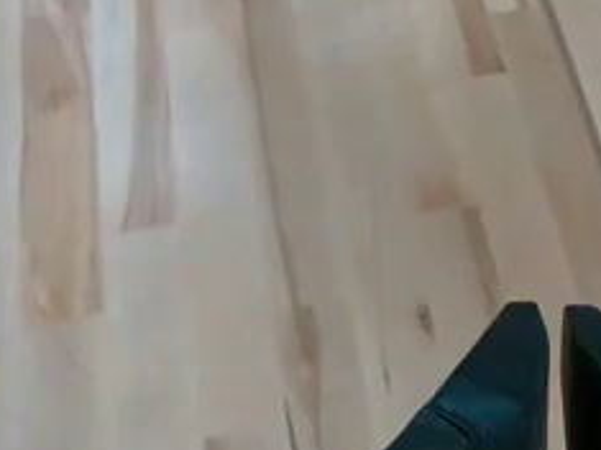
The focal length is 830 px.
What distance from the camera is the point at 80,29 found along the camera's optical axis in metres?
0.584

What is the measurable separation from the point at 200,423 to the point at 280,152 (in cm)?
17.0

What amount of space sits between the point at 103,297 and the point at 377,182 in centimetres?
16.8

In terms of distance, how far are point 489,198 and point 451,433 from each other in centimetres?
45.3

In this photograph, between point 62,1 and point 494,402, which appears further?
point 62,1

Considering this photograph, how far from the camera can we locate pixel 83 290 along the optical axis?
49.9 centimetres

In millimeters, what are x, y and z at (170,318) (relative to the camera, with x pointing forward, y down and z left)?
(487, 51, 67)

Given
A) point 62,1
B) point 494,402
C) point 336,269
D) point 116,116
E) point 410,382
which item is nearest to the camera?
point 494,402

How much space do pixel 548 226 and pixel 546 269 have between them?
2.9 cm

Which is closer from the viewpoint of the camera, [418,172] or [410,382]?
[410,382]

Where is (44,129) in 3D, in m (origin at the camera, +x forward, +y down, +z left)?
(0.549, -0.059, 0.149)

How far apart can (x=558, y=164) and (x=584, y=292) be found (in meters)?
0.090

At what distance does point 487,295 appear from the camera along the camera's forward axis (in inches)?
18.83

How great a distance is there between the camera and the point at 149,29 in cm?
58.2

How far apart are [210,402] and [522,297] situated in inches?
7.17

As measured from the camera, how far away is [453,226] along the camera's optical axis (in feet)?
1.641

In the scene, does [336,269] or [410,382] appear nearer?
[410,382]

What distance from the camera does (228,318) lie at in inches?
19.07

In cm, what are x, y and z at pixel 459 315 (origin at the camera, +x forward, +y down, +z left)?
(47.4, 5.2, -9.2)

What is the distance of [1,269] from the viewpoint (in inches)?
19.97

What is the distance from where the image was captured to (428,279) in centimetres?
48.6

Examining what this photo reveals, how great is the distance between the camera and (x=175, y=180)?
20.78 inches

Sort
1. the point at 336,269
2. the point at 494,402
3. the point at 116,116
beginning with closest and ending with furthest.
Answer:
the point at 494,402, the point at 336,269, the point at 116,116
